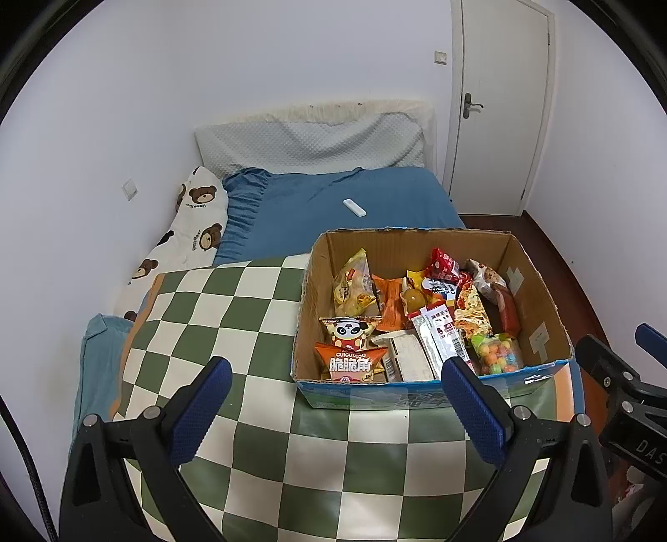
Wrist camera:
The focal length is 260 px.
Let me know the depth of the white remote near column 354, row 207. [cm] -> 124.4
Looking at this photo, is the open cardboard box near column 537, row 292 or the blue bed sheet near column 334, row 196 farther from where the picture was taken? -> blue bed sheet
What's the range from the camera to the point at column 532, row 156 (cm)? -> 145.6
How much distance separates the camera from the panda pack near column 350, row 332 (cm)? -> 33.9
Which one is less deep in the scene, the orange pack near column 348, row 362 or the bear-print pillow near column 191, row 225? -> orange pack
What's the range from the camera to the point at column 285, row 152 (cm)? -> 145.8
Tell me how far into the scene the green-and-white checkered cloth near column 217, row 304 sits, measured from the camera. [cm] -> 44.9
